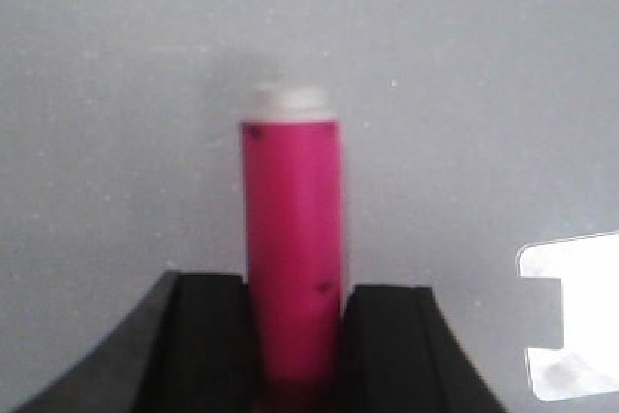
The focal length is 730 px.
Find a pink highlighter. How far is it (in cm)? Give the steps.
Location: (288, 134)
Edges: (257, 324), (338, 323)
Apparent size = sqrt((338 - 257)**2 + (324 - 323)**2) = 81 px
Physical size ~ 1.2 cm
Depth = focal length * physical size / apparent size = 730 * 1.2 / 81 = 10.8 cm
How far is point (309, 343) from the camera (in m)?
0.107
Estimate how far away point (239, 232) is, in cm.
14.1
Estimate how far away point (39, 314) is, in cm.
14.1
